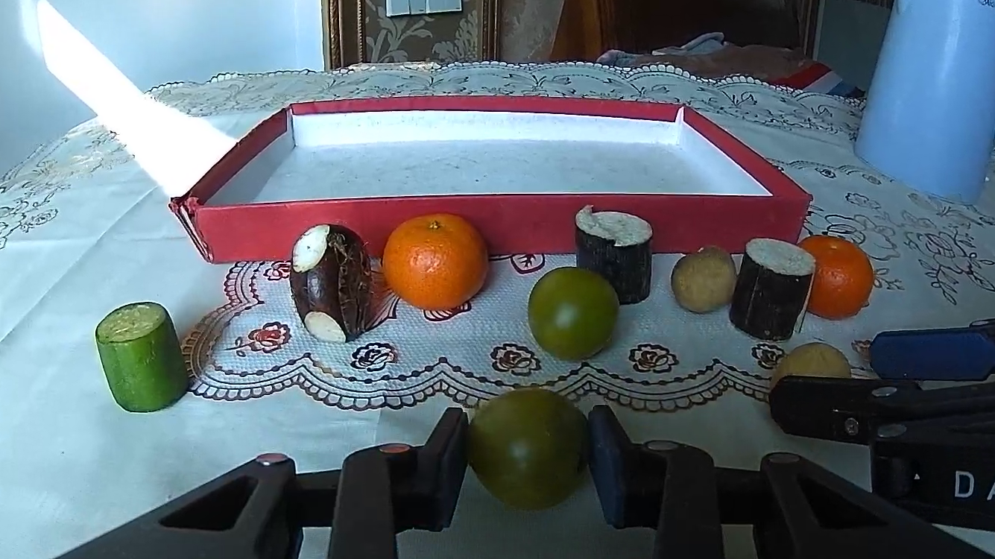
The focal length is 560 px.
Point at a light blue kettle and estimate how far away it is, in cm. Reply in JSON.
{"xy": [940, 103], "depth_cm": 38.6}
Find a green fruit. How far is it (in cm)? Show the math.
Pixel: (571, 302)
Edge pixels: (560, 358), (582, 269)
Span in the image = sqrt((582 - 560)^2 + (358 - 269)^2) = 92 px
True span: about 3.3 cm
Distance = focal length * true span / span in the image = 560 * 3.3 / 92 = 20.1 cm
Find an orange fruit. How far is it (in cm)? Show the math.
Pixel: (434, 259)
Edge pixels: (382, 262), (487, 262)
Span in the image = 487 - 382 = 105 px
True span: about 4.2 cm
Distance = focal length * true span / span in the image = 560 * 4.2 / 105 = 22.4 cm
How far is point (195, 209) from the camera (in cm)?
22.2
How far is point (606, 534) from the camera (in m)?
0.14
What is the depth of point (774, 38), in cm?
211.4
